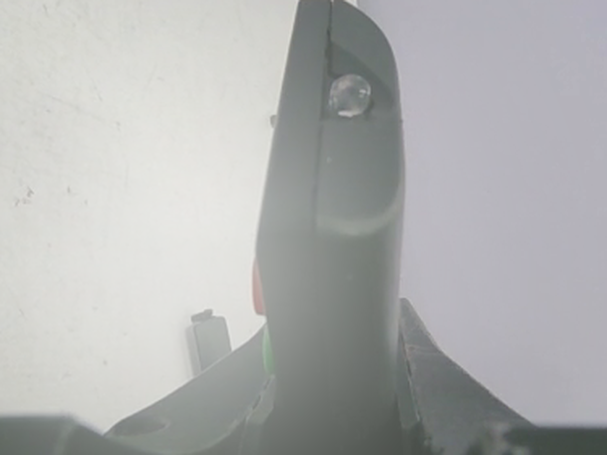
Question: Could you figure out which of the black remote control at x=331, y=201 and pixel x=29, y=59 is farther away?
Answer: Pixel x=29, y=59.

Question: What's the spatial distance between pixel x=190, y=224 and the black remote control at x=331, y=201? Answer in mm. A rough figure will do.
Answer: Roughly 333 millimeters.

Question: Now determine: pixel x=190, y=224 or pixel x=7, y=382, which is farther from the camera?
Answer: Pixel x=190, y=224.

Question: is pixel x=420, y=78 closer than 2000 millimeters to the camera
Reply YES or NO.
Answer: YES.

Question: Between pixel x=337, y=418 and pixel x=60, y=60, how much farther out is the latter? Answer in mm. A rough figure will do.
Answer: Roughly 231 millimeters.

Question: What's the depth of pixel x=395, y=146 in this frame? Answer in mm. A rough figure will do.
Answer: Roughly 70 millimeters.

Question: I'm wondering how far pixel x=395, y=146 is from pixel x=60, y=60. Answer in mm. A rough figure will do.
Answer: Roughly 277 millimeters.

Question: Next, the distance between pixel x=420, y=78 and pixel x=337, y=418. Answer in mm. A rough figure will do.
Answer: Roughly 879 millimeters.

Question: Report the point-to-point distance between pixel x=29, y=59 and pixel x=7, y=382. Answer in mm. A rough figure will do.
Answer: Roughly 138 millimeters.

